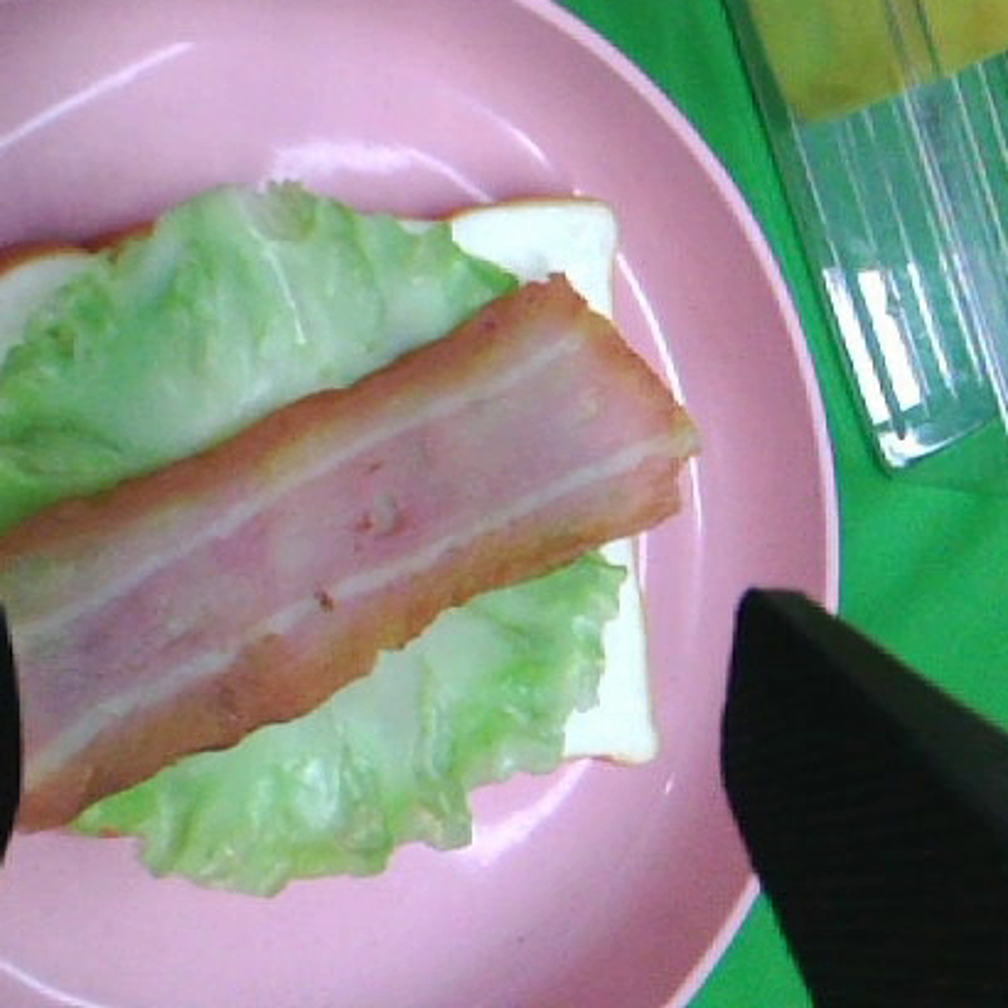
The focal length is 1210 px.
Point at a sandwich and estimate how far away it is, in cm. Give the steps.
Location: (293, 468)
Endpoints: (206, 192), (395, 846)
Span in the image = √((395 - 206)² + (846 - 192)²) = 681 px
Real span ≈ 11.5 cm
Distance = focal length · real span / span in the image = 1210 · 11.5 / 681 = 20.4 cm
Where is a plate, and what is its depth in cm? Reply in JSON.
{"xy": [136, 67], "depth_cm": 20.4}
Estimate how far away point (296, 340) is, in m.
0.199
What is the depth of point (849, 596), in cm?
28.7
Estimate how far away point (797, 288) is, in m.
0.290
